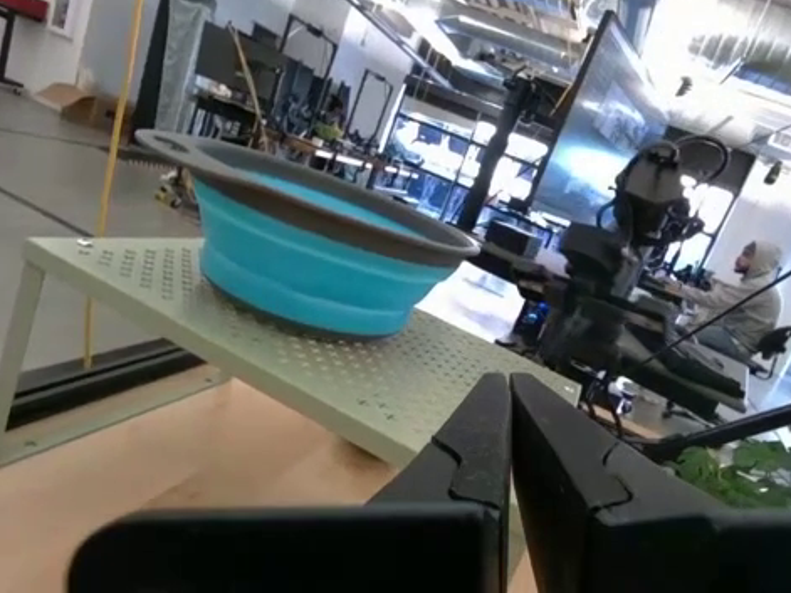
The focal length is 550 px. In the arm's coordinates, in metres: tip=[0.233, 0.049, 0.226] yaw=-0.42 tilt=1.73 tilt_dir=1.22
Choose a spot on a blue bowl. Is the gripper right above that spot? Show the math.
Blue bowl: at (324, 256)
Where the gripper would land: below the picture
Gap right in the picture ≈ -0.077 m
Gap up in the picture ≈ 0.180 m
Picture right, in the arm's axes = (cos(yaw), sin(yaw)) = (cos(-0.42), sin(-0.42)) = (0.913, -0.408)
Picture up, in the arm's axes = (-sin(yaw), cos(yaw)) = (0.408, 0.913)
Move = gap right · picture right + gap up · picture up = -0.077 · (0.913, -0.408) + 0.180 · (0.408, 0.913) = (0.003, 0.196) m
New position = tip + move = (0.233, 0.049) + (0.003, 0.196) = (0.236, 0.245) m
Distance to move = √(0.003² + 0.196²) = 0.196 m
Lined up (within 0.02 m)? 0.196 ≥ 0.02, so no
